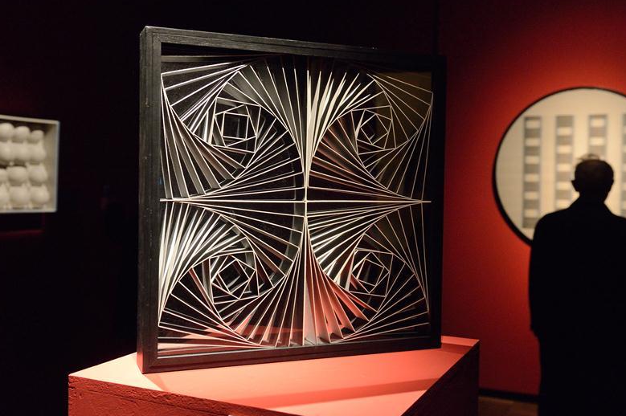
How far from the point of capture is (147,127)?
4.67 ft

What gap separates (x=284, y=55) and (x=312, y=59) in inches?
2.8

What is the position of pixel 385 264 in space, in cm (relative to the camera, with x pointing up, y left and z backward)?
(-15, -19, -170)

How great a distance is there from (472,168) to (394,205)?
7.81ft

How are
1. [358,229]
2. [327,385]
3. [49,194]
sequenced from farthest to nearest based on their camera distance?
[49,194] > [358,229] > [327,385]

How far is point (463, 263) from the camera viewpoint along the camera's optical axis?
156 inches

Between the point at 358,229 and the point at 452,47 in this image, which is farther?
the point at 452,47

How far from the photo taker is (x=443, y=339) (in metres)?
1.88

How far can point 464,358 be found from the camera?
168 centimetres

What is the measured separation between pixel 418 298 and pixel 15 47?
2658 mm

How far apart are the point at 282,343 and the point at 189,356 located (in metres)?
0.23

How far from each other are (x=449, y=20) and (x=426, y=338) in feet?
9.07

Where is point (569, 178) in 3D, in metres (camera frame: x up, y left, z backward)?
(0.16, -1.43, -3.66)

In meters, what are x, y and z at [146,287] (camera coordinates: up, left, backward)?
(-0.17, 0.36, -1.44)

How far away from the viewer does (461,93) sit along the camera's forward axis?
13.0ft

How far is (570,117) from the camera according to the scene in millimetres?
3650

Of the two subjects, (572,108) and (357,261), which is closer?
(357,261)

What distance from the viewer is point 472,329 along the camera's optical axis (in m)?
3.93

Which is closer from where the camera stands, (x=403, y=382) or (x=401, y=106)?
(x=403, y=382)

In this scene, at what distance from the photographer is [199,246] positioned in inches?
59.2

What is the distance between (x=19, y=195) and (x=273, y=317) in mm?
2294

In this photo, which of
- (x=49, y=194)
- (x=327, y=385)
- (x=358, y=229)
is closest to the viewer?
(x=327, y=385)

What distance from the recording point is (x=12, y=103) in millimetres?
3389
